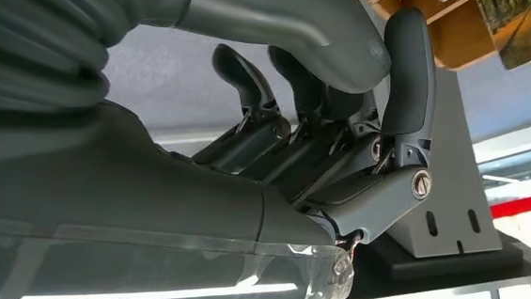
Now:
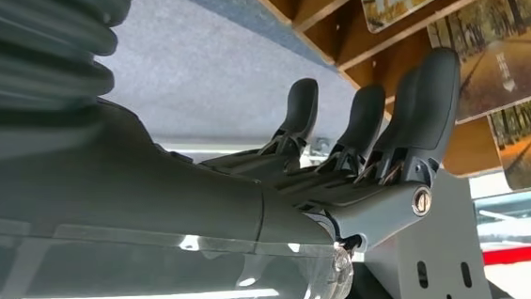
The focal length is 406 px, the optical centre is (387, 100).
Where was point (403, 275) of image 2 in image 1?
[413, 226]
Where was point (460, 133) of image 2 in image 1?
[455, 28]
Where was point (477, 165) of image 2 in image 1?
[472, 54]
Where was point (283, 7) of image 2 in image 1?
out of view
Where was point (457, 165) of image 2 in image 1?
[451, 58]
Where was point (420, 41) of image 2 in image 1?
out of view
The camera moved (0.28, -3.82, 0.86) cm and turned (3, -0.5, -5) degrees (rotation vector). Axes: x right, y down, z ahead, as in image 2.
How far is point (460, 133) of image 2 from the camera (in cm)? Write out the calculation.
Same point in image 1: (455, 28)
Lens distortion: small
Corrected for the turn = (455, 28) rotated by (-3, 0.5, 5) degrees = (463, 56)
Shift in y = 56 - 133 = -77 px
Pixels from centre = 56 - 100 = -44 px
Depth = (focal length * move down - pixels from centre * move ahead) / shift = (406 * (-3.82) - (-44) * 0.86) / (-77) = (-1550.92 - (-37.84)) / (-77) = -1513.08 / (-77) = 19.7 cm
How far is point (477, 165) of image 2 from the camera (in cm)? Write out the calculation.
Same point in image 1: (472, 54)
Lens distortion: small
Corrected for the turn = (472, 54) rotated by (-3, 0.5, 5) degrees = (478, 83)
Shift in y = 83 - 165 = -82 px
Pixels from centre = 83 - 100 = -17 px
Depth = (focal length * move down - pixels from centre * move ahead) / shift = (406 * (-3.82) - (-17) * 0.86) / (-82) = (-1550.92 - (-14.62)) / (-82) = -1536.3 / (-82) = 18.7 cm
